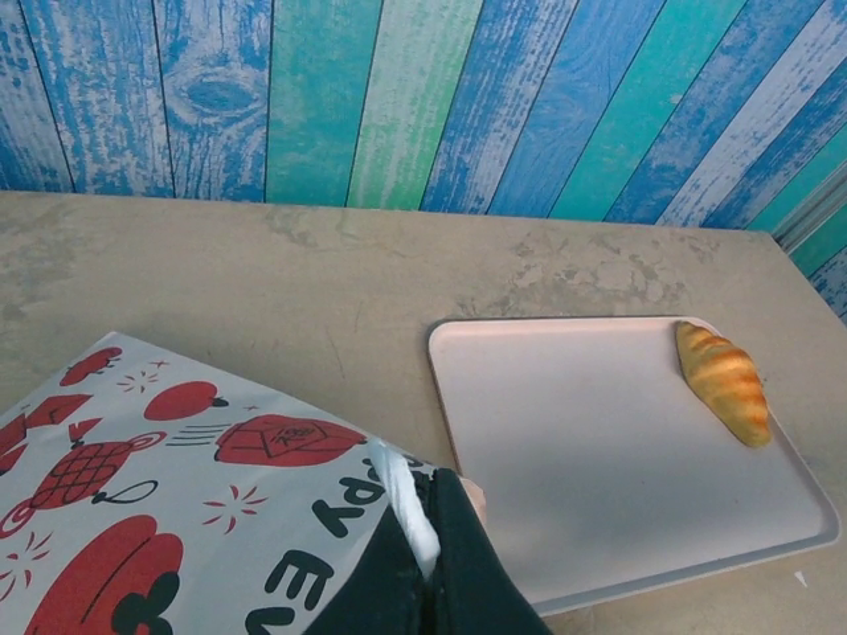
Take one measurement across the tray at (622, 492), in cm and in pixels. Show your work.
True span ≈ 27.6 cm
Edge pixels: (604, 318), (671, 582)
Apparent span = sqrt((671 - 604)^2 + (582 - 318)^2) = 272 px
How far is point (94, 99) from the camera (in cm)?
47.0
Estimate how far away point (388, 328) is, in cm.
51.5
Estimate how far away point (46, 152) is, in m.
0.497
